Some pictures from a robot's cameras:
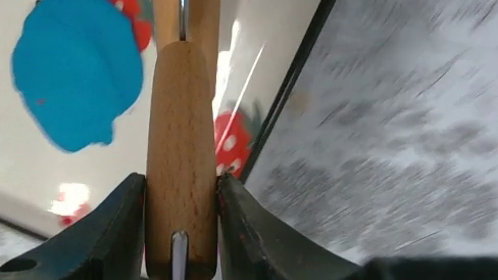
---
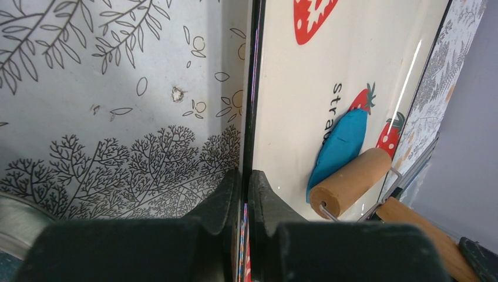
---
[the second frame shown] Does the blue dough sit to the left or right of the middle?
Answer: Right.
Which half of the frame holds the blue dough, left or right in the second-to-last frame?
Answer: Left.
